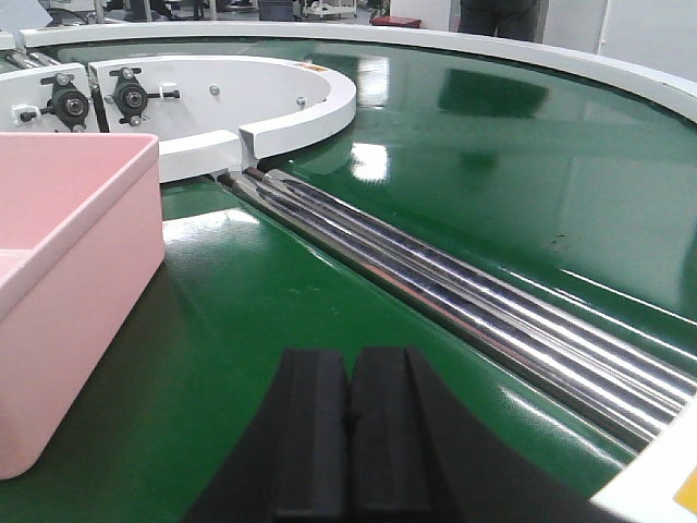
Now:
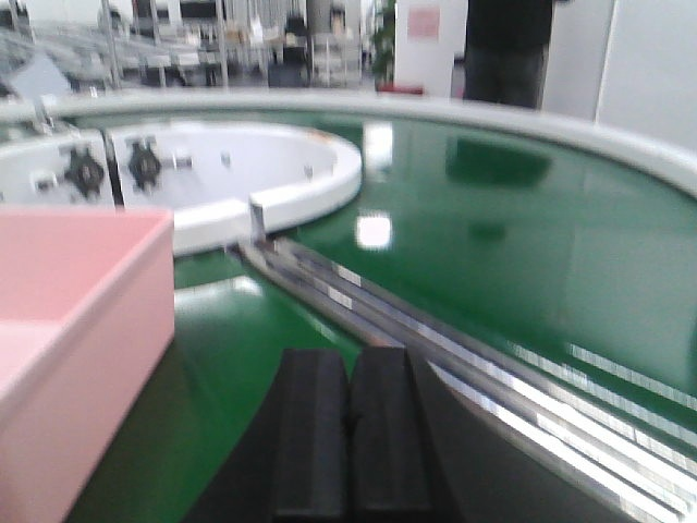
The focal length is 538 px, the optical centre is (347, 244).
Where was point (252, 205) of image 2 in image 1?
[242, 134]
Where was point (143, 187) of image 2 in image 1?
[129, 118]
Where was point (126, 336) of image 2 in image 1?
[113, 258]
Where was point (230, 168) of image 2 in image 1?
[219, 99]
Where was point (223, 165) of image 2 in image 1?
[212, 96]
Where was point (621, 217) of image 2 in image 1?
[620, 145]
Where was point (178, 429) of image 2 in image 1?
[170, 350]
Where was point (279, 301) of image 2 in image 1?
[271, 227]
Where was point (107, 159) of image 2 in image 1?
[90, 90]
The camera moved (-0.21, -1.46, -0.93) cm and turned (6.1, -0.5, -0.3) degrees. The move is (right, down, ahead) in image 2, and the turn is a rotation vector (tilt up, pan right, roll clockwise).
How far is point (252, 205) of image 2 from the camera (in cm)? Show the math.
Same point in image 1: (242, 134)
Lens distortion: small
Corrected for the turn = (242, 134) rotated by (-6.1, 0.5, 0.3) degrees = (249, 192)
Disparity in y = 192 - 205 = -13 px
Pixels from centre = 192 - 244 = -52 px
Depth = (focal length * move down - pixels from centre * move ahead) / disparity = (538 * (-1.46) - (-52) * (-0.93)) / (-13) = (-785.48 - 48.36) / (-13) = -833.84 / (-13) = 64.1 cm
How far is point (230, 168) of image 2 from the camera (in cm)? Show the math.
Same point in image 1: (219, 99)
Lens distortion: small
Corrected for the turn = (219, 99) rotated by (-6.1, 0.5, 0.3) degrees = (227, 159)
Disparity in y = 159 - 168 = -9 px, too small to triangulate
Depth: about 110.4 cm
